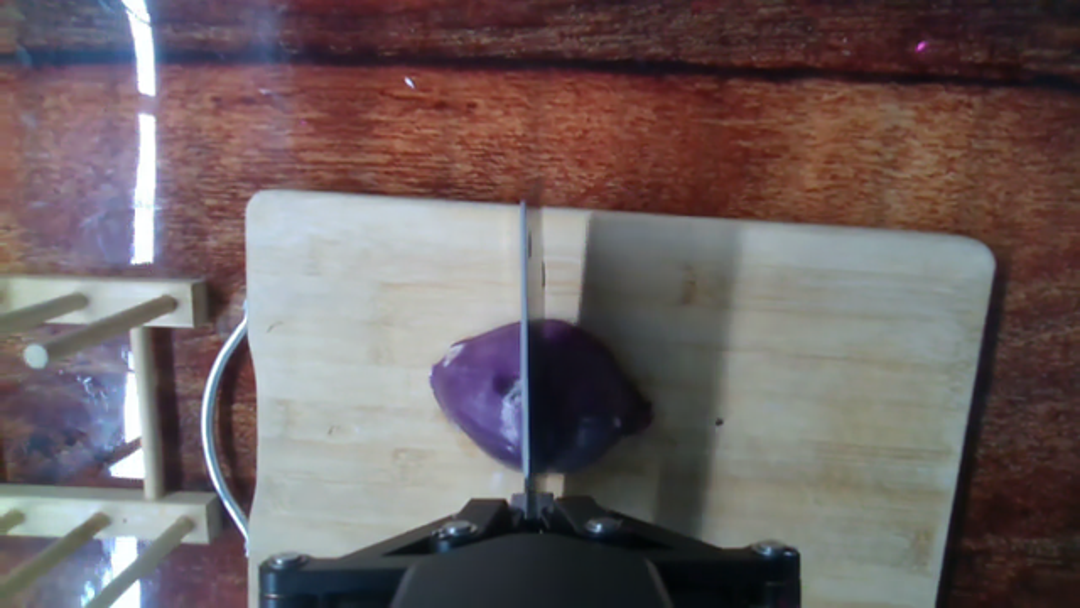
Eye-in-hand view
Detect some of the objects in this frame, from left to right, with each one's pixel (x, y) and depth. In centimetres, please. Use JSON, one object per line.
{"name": "wooden dish rack", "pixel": [102, 309], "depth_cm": 36.2}
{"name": "purple sweet potato", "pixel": [583, 404], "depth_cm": 32.4}
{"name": "wooden cutting board", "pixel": [810, 387], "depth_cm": 34.9}

